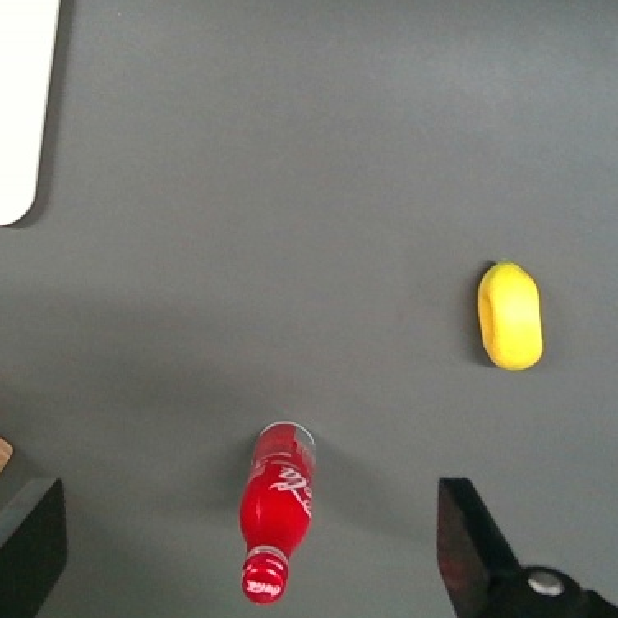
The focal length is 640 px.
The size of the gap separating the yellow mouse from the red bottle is 16 cm.
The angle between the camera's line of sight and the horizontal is 77°.
